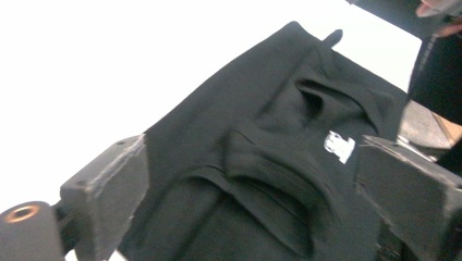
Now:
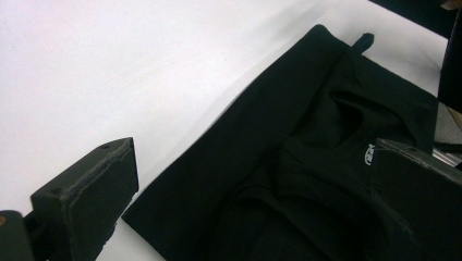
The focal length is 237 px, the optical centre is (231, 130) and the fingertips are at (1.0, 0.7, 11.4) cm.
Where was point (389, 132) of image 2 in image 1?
[350, 119]
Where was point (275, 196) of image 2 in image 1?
[225, 177]
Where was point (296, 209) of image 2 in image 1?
[246, 189]
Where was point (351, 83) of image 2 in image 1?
[317, 73]
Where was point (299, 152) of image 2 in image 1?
[253, 134]
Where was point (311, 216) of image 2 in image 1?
[260, 197]
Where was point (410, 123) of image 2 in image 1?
[372, 111]
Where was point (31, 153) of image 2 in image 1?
out of view
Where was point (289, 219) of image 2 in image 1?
[237, 198]
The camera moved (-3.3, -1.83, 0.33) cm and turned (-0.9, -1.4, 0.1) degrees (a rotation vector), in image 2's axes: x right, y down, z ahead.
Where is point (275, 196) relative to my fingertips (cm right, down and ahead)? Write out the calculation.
Match in image 1: (225, 177)
Lens distortion: small
Corrected for the turn = (225, 177) rotated by (0.9, 1.4, -0.1) degrees = (231, 173)
Disparity in x = 231 - 275 = -44 px
Pixels from centre = 231 - 231 = 0 px
Depth = (focal length * move right - pixels from centre * move ahead) / disparity = (237 * (-3.3) - 0 * 0.33) / (-44) = (-782.1 - 0) / (-44) = -782.1 / (-44) = 17.8 cm
Right of the camera = (x - centre x) * depth / focal length = (275 - 231) * 17.8 / 237 = 3.3 cm
Down from the camera = (y - centre y) * depth / focal length = (196 - 130) * 17.8 / 237 = 5.0 cm
From the fingertips = (right, down, depth) - fingertips = (3.3, 5.0, 17.8) - (1.0, 0.7, 11.4) = (2.3, 4.3, 6.4) cm
Is that point where the fingertips would close? no
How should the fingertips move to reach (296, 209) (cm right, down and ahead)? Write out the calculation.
Match in image 1: (246, 189)
Lens distortion: small
Corrected for the turn = (246, 189) rotated by (0.9, 1.4, -0.1) degrees = (252, 185)
Disparity in x = 252 - 296 = -44 px
Pixels from centre = 252 - 231 = 21 px
Depth = (focal length * move right - pixels from centre * move ahead) / disparity = (237 * (-3.3) - 21 * 0.33) / (-44) = (-782.1 - 6.93) / (-44) = -789.03 / (-44) = 17.9 cm
Right of the camera = (x - centre x) * depth / focal length = (296 - 231) * 17.9 / 237 = 4.9 cm
Down from the camera = (y - centre y) * depth / focal length = (209 - 130) * 17.9 / 237 = 6.0 cm
From the fingertips = (right, down, depth) - fingertips = (4.9, 6.0, 17.9) - (1.0, 0.7, 11.4) = (3.9, 5.3, 6.5) cm
Is that point where the fingertips would close? no
